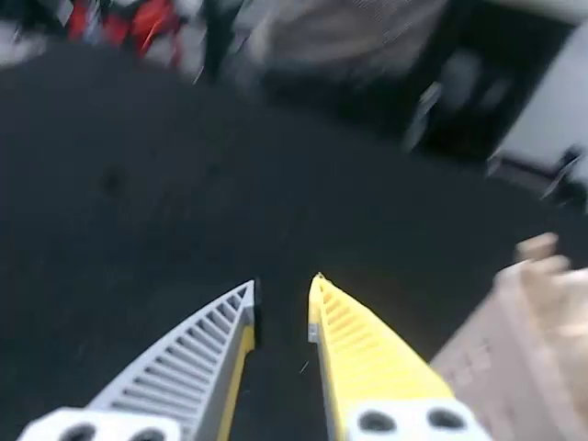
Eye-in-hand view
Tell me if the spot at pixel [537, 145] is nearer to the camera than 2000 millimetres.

yes

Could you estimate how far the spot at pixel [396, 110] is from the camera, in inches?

29.7

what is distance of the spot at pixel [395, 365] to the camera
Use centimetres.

8.9

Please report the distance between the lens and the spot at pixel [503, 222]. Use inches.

16.1

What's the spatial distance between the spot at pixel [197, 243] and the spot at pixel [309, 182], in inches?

5.0

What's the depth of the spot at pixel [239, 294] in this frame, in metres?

0.118

